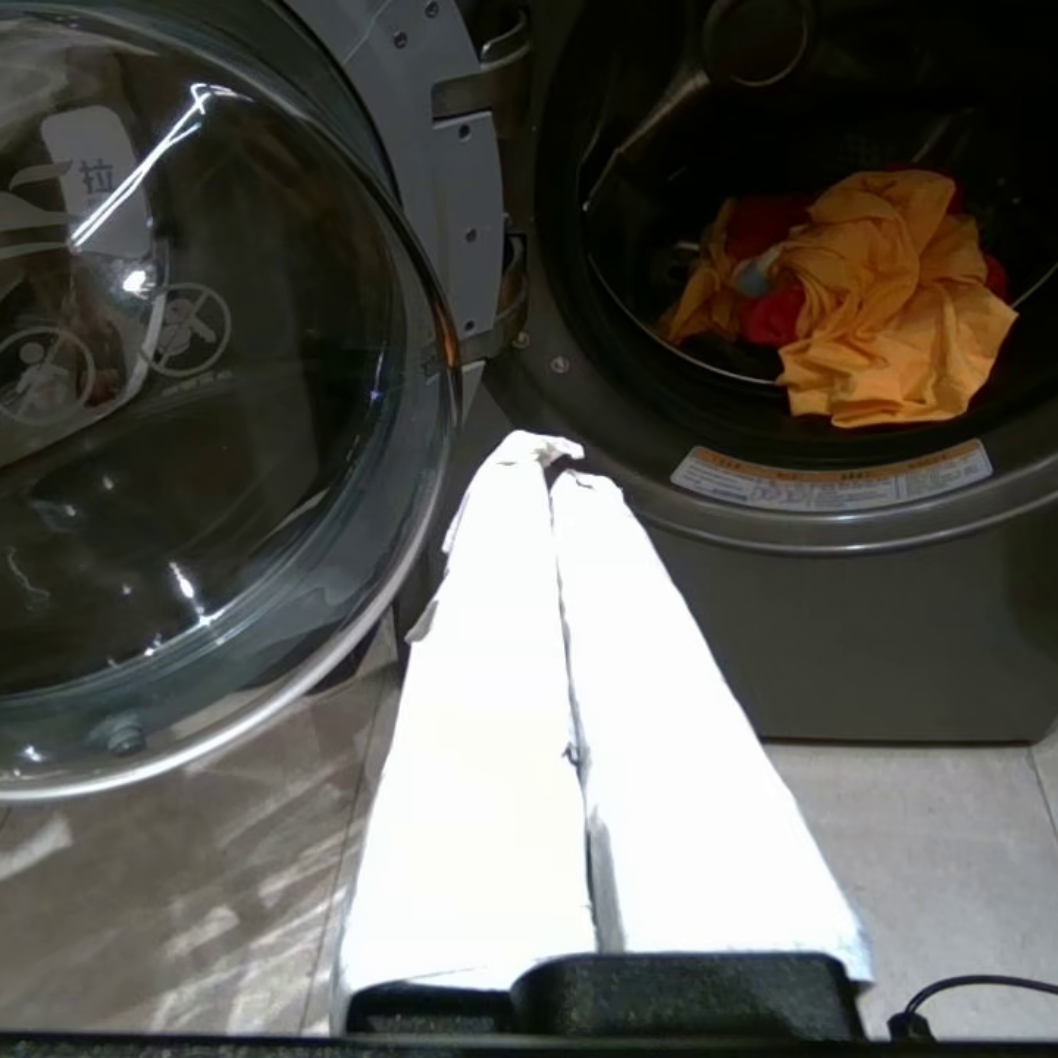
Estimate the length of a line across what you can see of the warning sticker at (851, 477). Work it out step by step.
Actual size ≈ 24.3 cm
Edge pixels: (675, 482), (991, 474)
Size in the image = √((991 − 675)² + (482 − 474)²) = 316 px
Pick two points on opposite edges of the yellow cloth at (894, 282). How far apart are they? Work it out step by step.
Actual size ≈ 20.4 cm
Edge pixels: (890, 173), (900, 422)
Size in the image = √((900 − 890)² + (422 − 173)²) = 249 px
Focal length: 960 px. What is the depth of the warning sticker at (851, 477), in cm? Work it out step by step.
Depth = focal length × actual size / size in the image = 960 × 24.3 / 316 = 73.8 cm
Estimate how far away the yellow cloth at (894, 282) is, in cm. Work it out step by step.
Depth = focal length × actual size / size in the image = 960 × 20.4 / 249 = 78.7 cm
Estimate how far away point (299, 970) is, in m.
0.827
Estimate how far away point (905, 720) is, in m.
0.931
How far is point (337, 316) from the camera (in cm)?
48.3
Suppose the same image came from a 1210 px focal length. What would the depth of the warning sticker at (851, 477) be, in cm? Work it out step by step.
Depth = focal length × actual size / size in the image = 1210 × 24.3 / 316 = 93.0 cm
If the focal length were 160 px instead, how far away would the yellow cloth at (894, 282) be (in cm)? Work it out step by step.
Depth = focal length × actual size / size in the image = 160 × 20.4 / 249 = 13.1 cm
